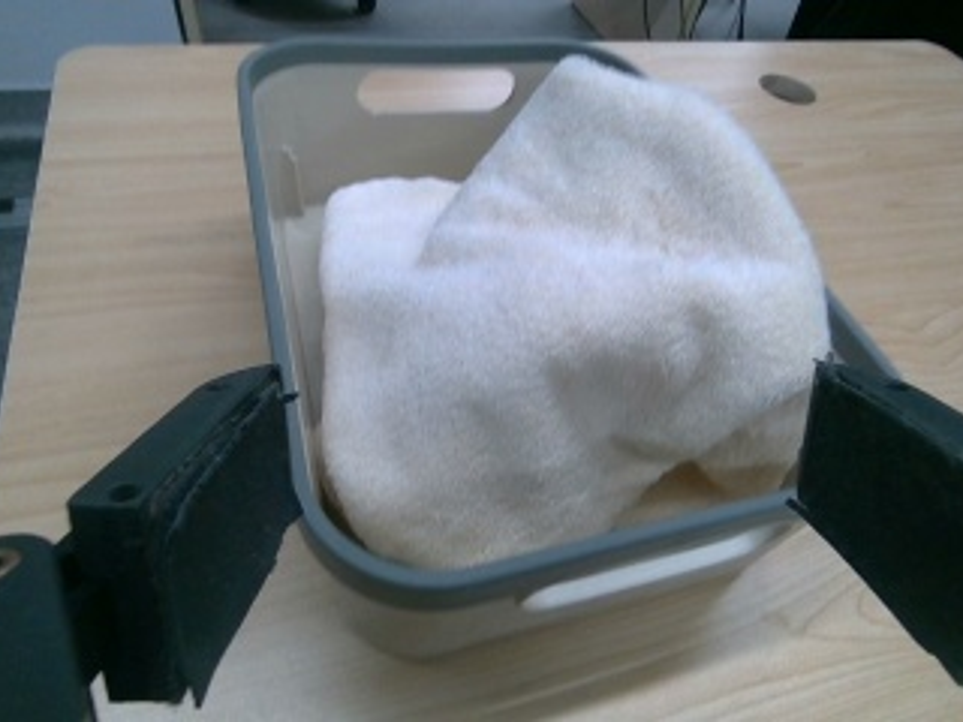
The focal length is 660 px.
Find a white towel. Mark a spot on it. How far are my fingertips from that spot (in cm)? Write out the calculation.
Where the fingertips would meet: pixel (534, 404), depth ≈ 11.4 cm
White towel: pixel (564, 329), depth ≈ 18.3 cm
Forward = object depth - fingertip depth = 18.3 - 11.4 = 6.9 cm
Right of the fingertips ≈ 1.4 cm
Down from the fingertips ≈ -1.6 cm
Straight-line distance = √(forward² + right² + down²) = √(6.9² + 1.4² + (-1.6)²) = 7.2 cm
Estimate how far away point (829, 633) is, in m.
0.250
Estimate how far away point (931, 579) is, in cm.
7.4
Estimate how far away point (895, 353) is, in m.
0.356
